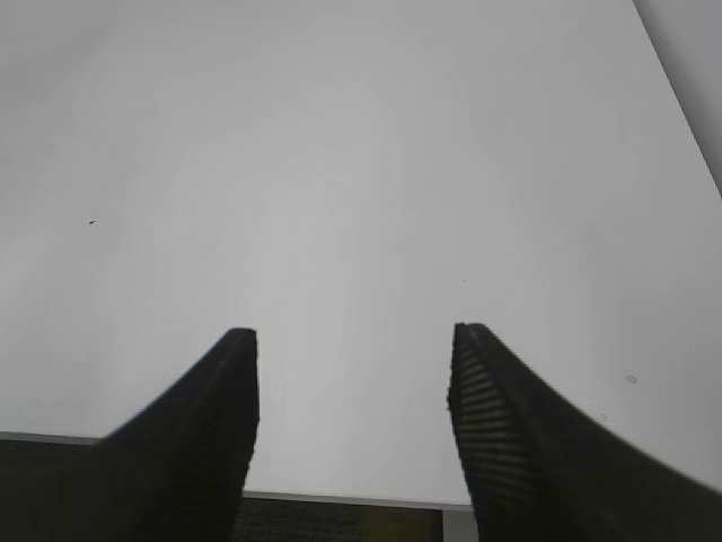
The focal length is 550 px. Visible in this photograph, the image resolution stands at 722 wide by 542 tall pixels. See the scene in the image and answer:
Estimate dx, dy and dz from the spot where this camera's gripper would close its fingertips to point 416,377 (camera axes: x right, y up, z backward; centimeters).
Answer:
(3.6, -6.0, -24.8)

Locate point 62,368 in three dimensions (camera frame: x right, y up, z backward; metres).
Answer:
(-0.196, -0.077, -0.363)

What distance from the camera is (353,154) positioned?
0.491 meters

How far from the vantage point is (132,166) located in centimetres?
47.1

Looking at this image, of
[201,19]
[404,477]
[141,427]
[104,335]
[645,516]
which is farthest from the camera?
[201,19]

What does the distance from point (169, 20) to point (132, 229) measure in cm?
28.4

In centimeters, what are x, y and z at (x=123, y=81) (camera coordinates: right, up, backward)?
(-23.0, 16.1, -53.5)

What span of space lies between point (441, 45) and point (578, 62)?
143mm

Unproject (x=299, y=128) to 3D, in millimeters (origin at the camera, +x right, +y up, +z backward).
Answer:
(-59, 112, -508)

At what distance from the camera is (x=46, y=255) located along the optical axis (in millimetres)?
413

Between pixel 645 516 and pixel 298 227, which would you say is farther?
pixel 298 227

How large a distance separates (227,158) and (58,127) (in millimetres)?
155

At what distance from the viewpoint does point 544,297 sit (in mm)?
410

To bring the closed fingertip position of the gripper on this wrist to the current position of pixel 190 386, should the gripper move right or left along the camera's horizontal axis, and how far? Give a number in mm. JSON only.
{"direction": "left", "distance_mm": 27}

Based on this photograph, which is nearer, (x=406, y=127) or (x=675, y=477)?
(x=675, y=477)

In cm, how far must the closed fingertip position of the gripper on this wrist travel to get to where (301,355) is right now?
26.2

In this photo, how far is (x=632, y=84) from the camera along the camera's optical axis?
0.564 metres

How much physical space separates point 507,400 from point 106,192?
0.438 metres

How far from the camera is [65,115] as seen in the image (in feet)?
1.651

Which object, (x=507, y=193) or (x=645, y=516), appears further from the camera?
(x=507, y=193)

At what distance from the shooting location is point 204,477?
82mm

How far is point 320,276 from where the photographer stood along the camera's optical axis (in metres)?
0.413

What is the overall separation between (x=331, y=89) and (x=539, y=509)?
511 millimetres

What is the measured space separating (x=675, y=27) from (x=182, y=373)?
23.92 inches

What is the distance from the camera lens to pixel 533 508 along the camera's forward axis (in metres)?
0.073

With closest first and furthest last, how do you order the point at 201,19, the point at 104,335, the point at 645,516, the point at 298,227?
the point at 645,516
the point at 104,335
the point at 298,227
the point at 201,19

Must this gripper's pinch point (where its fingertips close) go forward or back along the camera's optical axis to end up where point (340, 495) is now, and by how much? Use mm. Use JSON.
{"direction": "forward", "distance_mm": 204}
